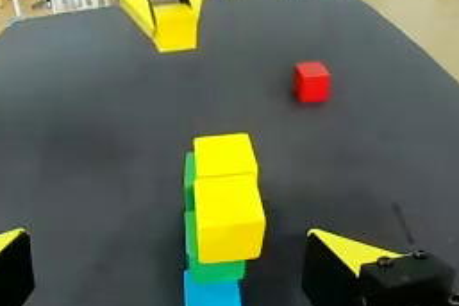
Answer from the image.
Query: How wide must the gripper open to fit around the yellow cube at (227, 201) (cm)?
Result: 2.9 centimeters
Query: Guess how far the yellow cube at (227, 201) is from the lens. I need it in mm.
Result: 166 millimeters
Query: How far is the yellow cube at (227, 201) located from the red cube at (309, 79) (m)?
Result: 0.239 meters
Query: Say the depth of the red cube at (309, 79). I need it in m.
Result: 0.367 meters
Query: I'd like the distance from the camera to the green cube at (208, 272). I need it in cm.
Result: 18.6 centimeters
